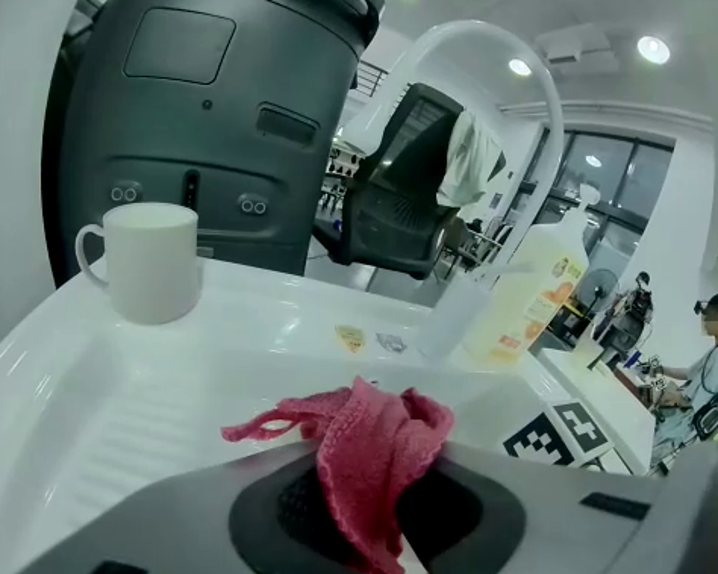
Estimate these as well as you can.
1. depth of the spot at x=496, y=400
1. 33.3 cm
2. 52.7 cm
1.
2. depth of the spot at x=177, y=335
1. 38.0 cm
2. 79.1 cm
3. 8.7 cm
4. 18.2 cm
4.
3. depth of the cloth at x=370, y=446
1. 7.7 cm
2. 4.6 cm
1.
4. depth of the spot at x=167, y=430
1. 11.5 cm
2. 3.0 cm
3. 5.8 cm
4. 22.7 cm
1.
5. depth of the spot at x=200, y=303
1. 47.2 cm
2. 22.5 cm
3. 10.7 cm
2.
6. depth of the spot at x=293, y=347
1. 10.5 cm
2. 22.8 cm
2.
